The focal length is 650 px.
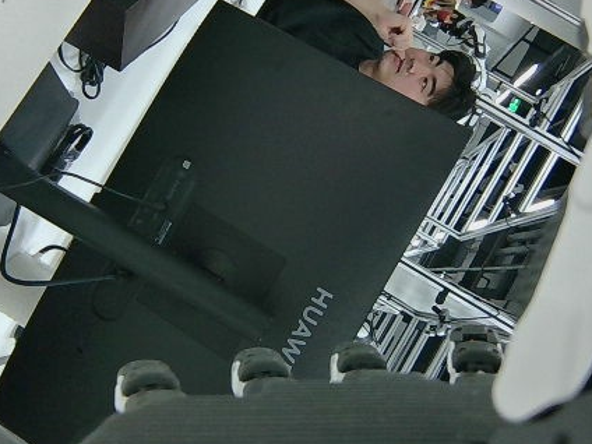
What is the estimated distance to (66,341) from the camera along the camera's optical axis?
716 mm

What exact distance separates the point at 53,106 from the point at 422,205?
15.42 inches

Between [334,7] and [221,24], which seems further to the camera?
[334,7]

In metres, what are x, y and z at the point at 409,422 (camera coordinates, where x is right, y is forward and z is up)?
(0.017, 0.097, -0.030)

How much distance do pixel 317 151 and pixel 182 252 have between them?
17.9cm

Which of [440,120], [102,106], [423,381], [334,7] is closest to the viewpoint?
[423,381]

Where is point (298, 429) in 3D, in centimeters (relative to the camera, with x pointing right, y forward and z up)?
(0.0, 9.7, -3.1)

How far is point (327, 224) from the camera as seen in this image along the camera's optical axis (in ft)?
2.192

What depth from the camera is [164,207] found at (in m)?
0.699

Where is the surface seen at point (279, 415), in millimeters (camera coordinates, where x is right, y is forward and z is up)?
(-2, 100, -29)

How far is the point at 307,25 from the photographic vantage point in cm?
158.3

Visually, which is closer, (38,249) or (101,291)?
(101,291)

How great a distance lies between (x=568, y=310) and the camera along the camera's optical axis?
3.23 inches

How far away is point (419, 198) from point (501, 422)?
22.76 inches

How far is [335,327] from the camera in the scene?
2.177ft

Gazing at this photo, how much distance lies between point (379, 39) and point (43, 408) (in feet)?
3.923

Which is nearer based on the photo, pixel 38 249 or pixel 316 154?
pixel 316 154

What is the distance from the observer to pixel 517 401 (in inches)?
3.29

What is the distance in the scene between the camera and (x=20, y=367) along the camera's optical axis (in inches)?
28.92

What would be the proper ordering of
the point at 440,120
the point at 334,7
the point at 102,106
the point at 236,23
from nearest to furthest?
the point at 440,120 < the point at 236,23 < the point at 102,106 < the point at 334,7

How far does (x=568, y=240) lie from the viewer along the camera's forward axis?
0.283 feet

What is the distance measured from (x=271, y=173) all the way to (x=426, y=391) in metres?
0.583

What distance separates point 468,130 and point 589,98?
0.580 meters
